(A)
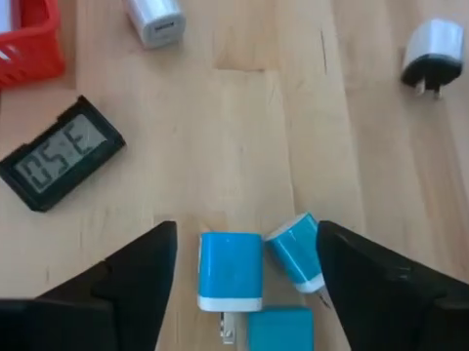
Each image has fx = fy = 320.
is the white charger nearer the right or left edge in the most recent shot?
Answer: Left.
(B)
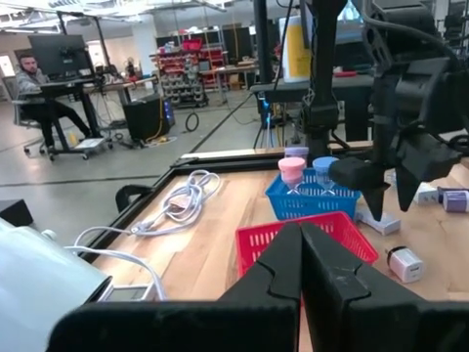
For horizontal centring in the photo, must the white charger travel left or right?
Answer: Left.
